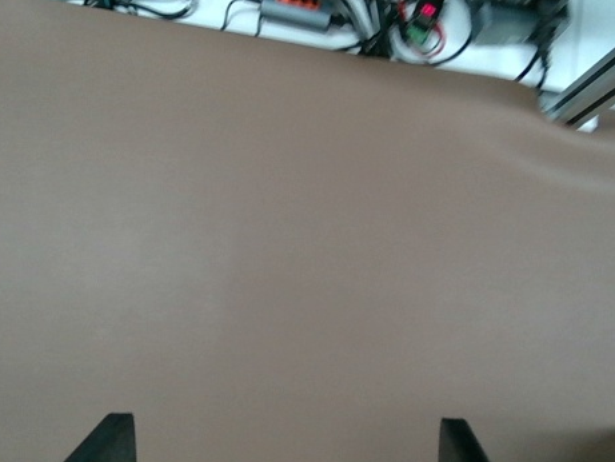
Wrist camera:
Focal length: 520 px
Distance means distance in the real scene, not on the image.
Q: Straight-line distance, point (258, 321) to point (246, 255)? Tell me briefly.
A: roughly 84 mm
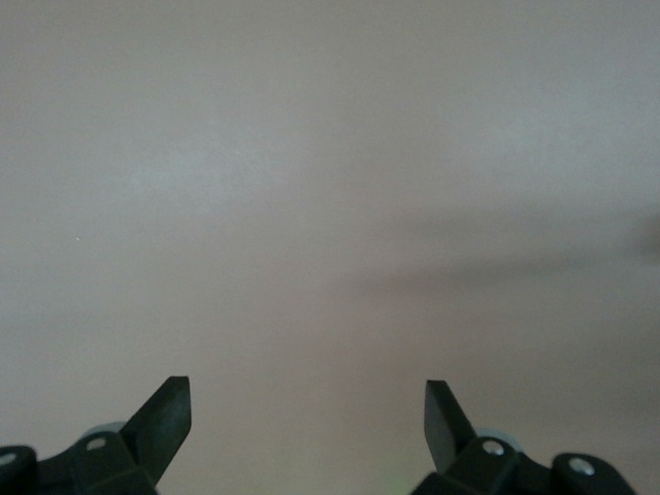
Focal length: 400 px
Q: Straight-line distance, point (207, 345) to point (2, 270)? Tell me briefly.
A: roughly 345 mm
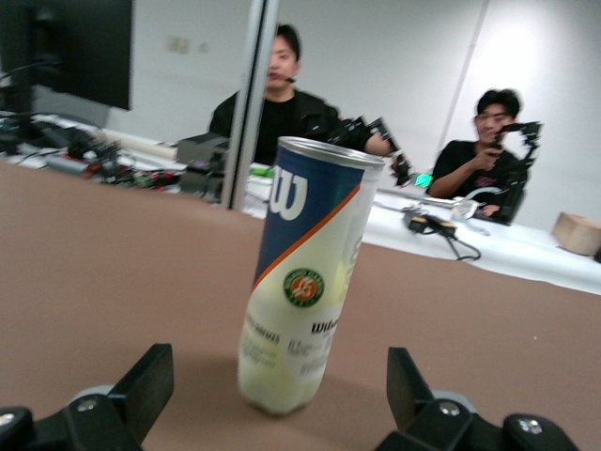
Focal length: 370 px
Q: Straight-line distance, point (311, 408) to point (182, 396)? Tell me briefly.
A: roughly 105 mm
